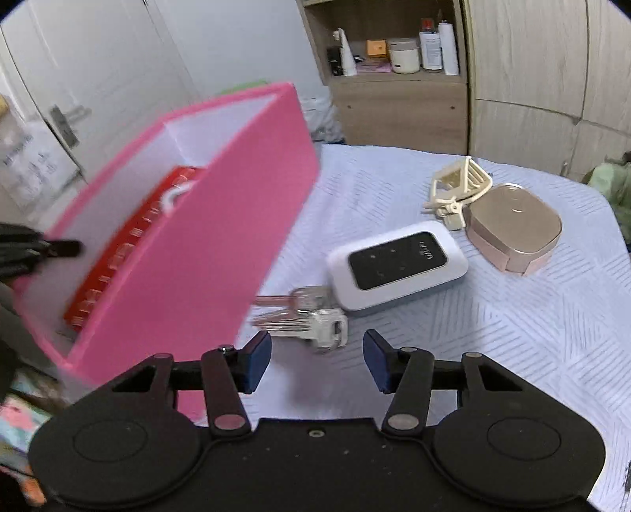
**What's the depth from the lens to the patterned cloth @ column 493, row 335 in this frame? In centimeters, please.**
Estimated at 16.2 cm.

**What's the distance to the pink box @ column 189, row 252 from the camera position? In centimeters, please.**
Depth: 15.7 cm.

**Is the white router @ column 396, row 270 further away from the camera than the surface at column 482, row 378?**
yes

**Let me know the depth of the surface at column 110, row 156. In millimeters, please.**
Its depth is about 1022 mm.

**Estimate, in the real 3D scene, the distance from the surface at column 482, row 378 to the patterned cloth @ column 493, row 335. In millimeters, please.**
approx 105 mm

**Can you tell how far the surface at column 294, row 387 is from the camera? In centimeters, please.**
Approximately 18.1 cm.

